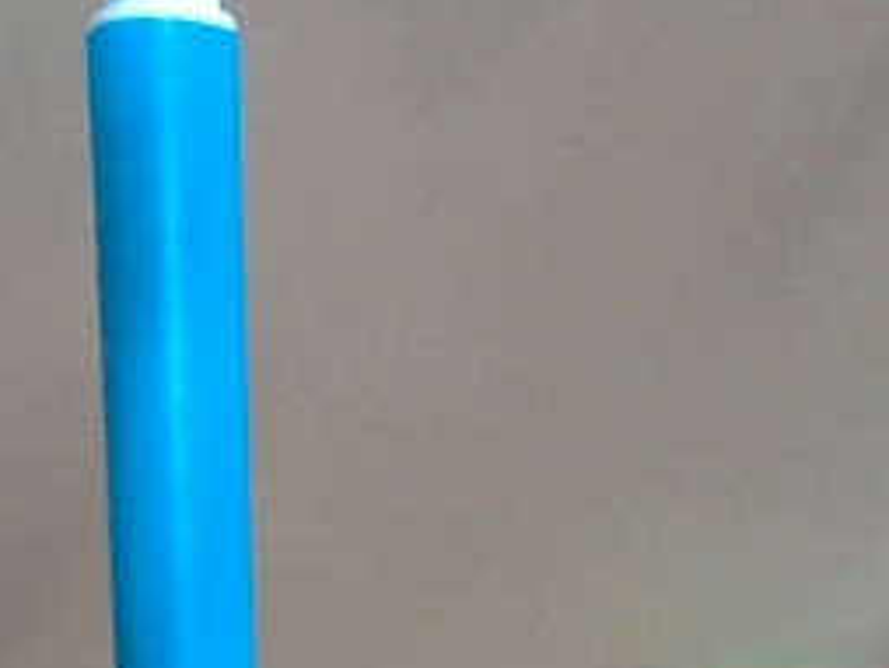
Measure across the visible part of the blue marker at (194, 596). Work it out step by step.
Physical span ≈ 1.4 cm
Opposite edges: (113, 599), (257, 595)
Apparent span = √((257 − 113)² + (599 − 595)²) = 144 px
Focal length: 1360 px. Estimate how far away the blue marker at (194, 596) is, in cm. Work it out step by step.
Depth = focal length × physical span ÷ apparent span = 1360 × 1.4 ÷ 144 = 13.2 cm
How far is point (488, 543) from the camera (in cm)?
40.9
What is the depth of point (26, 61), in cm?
29.3
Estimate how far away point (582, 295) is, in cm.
37.7
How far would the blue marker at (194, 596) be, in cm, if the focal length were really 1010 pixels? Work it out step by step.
Depth = focal length × physical span ÷ apparent span = 1010 × 1.4 ÷ 144 = 9.8 cm
